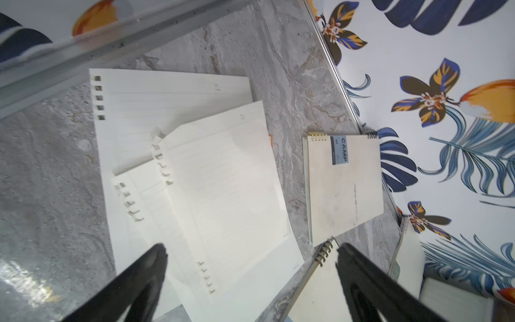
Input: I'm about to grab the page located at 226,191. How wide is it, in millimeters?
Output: 154mm
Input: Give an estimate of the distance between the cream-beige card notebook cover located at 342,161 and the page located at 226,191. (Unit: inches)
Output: 10.4in
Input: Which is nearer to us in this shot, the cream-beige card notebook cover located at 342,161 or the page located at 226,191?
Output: the page
